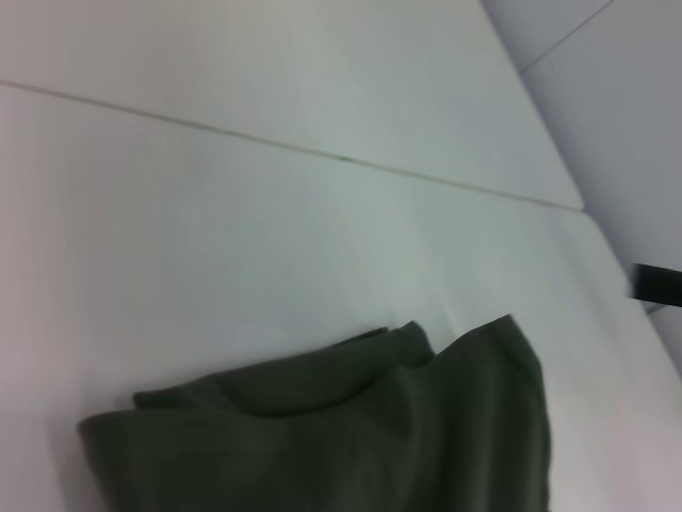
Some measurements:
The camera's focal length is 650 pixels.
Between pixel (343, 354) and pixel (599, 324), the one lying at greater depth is pixel (599, 324).
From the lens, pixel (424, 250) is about 51.7 cm away.
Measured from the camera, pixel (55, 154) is 32.5 cm away.
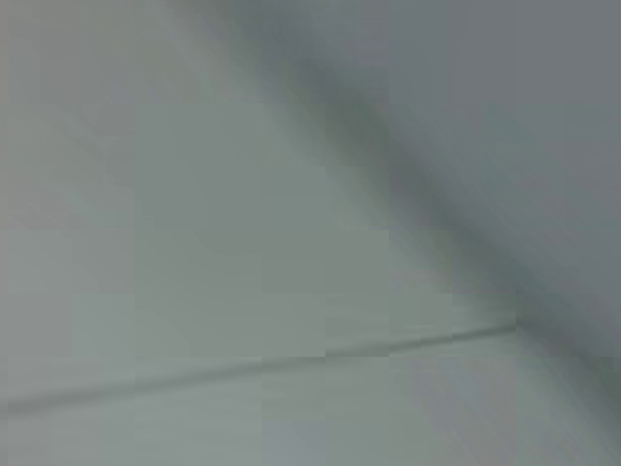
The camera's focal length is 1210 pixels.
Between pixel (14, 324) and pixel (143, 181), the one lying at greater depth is pixel (143, 181).
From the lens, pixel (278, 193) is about 85.8 cm away.
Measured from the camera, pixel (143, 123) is 81.6 cm away.
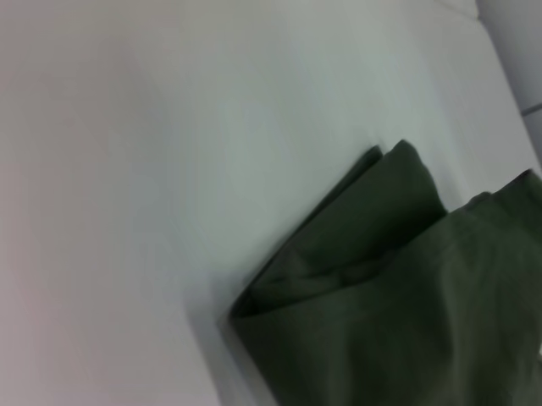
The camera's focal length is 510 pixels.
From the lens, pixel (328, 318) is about 25.7 cm away.
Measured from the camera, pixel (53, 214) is 20.8 cm away.
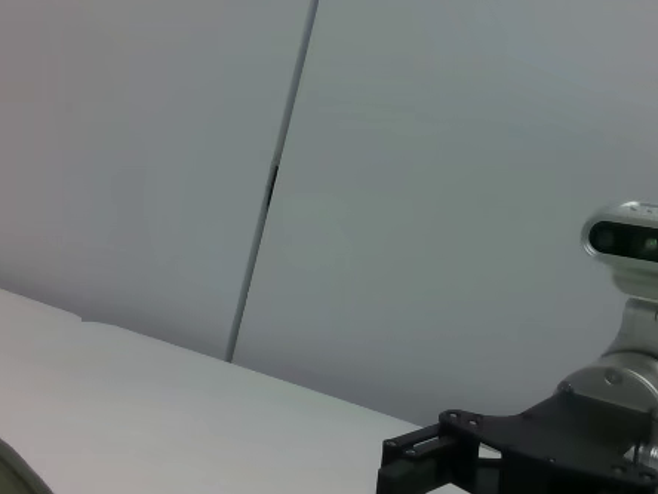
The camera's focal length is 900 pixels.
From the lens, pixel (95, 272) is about 94.6 cm away.
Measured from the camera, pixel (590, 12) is 80.9 cm away.
